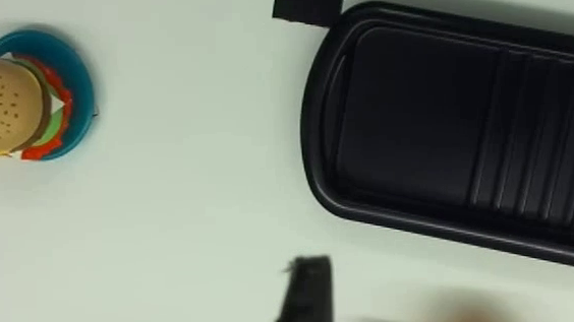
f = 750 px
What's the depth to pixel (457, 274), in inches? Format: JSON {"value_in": 21.5}
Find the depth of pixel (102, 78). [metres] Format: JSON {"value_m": 0.600}
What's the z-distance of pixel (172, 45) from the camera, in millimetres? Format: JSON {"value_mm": 582}
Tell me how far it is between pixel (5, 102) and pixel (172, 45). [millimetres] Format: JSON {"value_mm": 123}
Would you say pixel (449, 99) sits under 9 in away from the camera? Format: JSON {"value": false}
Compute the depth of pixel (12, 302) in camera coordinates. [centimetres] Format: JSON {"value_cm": 64.6}
